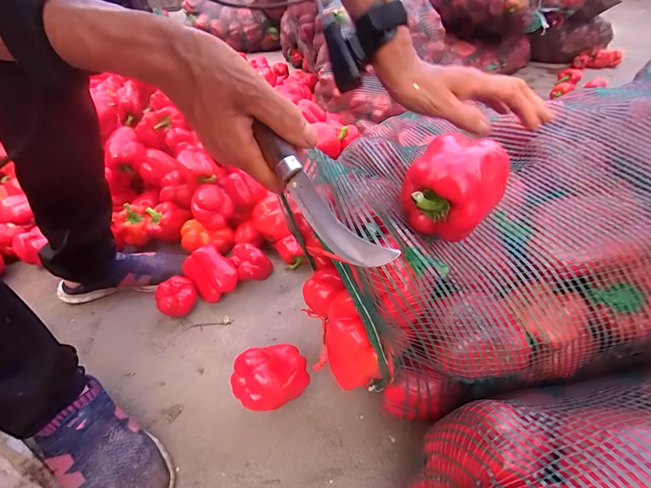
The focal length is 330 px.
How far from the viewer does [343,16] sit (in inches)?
38.92

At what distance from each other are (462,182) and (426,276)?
8.7 centimetres

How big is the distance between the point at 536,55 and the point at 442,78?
102.99 inches

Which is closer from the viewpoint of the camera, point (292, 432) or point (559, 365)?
point (559, 365)

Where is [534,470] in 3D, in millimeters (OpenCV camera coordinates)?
(141, 153, 220)

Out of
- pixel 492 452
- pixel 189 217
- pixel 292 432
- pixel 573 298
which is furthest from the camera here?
pixel 189 217

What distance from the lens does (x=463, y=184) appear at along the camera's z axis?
246mm

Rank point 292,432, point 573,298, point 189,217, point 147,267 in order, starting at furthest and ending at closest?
point 189,217, point 147,267, point 292,432, point 573,298

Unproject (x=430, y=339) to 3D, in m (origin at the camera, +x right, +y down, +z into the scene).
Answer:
(0.093, 0.085, 0.291)

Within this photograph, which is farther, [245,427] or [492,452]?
[245,427]

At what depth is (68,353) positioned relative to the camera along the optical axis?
1.335 ft

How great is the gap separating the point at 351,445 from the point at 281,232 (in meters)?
0.380

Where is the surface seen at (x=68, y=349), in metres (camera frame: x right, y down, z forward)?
(-0.322, 0.133, 0.410)

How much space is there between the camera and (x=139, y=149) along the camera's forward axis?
2.384 ft

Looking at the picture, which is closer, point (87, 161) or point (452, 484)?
point (452, 484)

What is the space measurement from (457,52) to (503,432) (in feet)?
6.125

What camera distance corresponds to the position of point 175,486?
0.393m

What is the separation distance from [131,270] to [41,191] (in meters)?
0.185

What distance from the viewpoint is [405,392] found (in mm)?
368

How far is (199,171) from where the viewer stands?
0.651m

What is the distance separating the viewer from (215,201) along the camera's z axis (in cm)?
63.9

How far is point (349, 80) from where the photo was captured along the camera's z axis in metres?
0.370

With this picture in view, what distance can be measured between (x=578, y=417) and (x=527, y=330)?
72 millimetres
